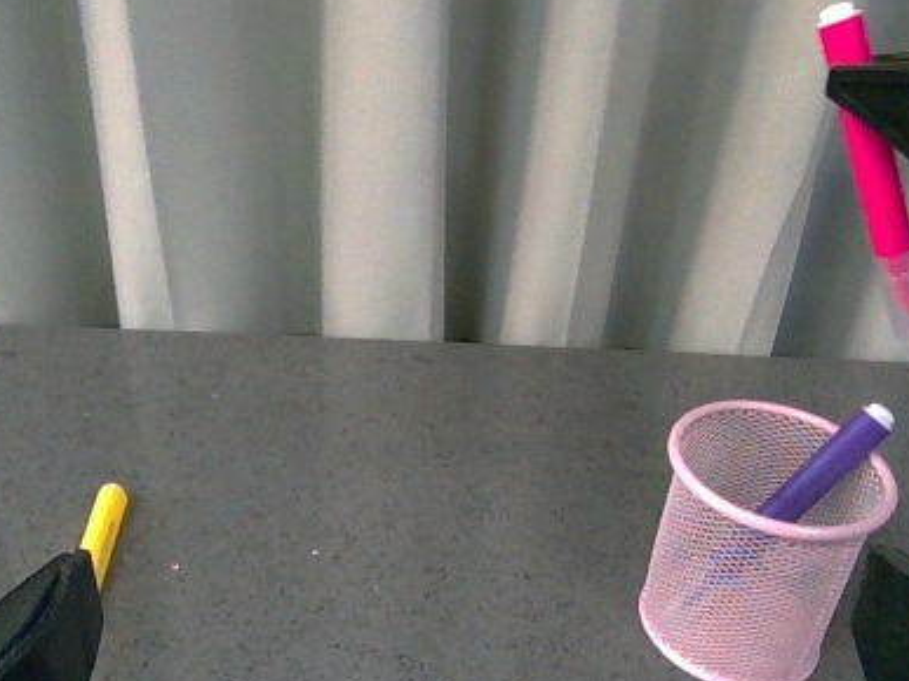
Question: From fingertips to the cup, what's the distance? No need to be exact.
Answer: about 315mm

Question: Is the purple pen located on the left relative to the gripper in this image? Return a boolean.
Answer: false

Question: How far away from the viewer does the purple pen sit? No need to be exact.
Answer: about 382mm

